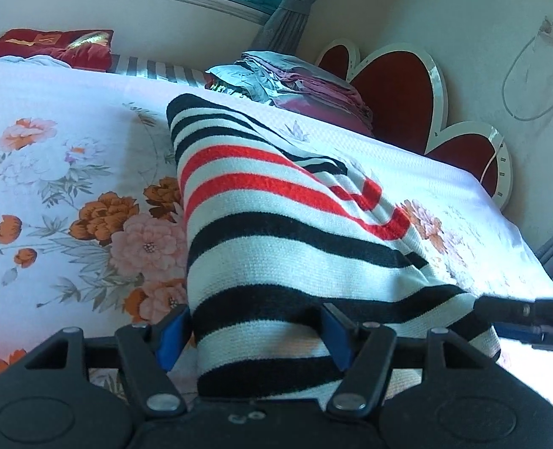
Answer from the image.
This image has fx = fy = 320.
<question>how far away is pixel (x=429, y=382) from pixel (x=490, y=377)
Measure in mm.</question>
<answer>Approx. 18 millimeters</answer>
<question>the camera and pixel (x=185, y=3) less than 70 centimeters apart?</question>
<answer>Nope</answer>
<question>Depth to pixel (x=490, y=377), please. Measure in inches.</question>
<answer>Approx. 2.3 inches</answer>
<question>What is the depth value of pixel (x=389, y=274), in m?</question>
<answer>Approx. 0.199 meters</answer>
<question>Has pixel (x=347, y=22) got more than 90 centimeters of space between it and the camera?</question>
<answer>Yep</answer>
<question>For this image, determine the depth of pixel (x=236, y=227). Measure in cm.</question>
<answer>Approx. 15.6 centimeters</answer>
